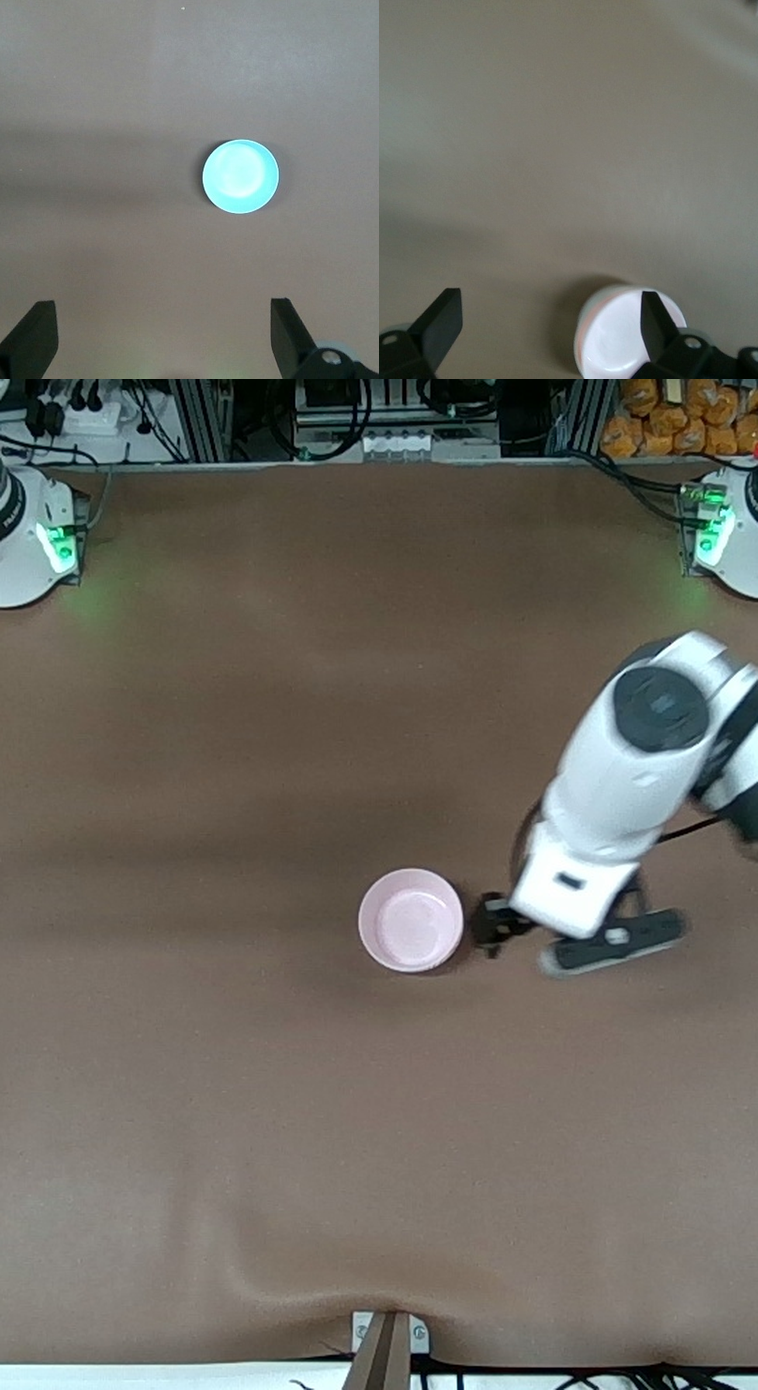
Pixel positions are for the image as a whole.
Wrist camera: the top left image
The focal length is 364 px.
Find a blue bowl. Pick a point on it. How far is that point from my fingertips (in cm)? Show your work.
Where the fingertips would meet: at (164, 305), depth ≈ 16.4 cm
Blue bowl: at (240, 176), depth ≈ 60.4 cm
Forward = object depth − fingertip depth = 60.4 − 16.4 = 44.0 cm
Right of the fingertips ≈ 9.8 cm
Down from the fingertips ≈ -5.5 cm
Straight-line distance = √(forward² + right² + down²) = √(44.0² + 9.8² + (-5.5)²) = 45.4 cm
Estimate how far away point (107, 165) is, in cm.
60.7
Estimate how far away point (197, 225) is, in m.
0.628
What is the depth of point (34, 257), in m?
0.644
